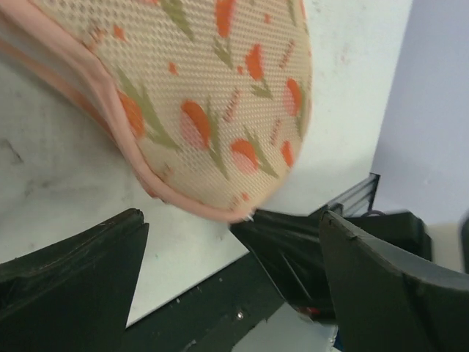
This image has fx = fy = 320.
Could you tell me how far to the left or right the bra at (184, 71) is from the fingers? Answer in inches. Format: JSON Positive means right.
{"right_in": -1.0}
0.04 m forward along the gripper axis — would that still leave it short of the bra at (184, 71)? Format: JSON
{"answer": true}
